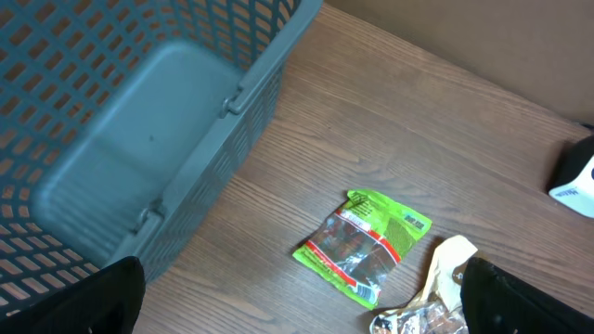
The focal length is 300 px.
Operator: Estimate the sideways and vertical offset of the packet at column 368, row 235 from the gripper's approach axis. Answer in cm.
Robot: 10.1 centimeters to the right / 20.9 centimeters down
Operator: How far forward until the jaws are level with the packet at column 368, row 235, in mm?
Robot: approximately 281 millimeters
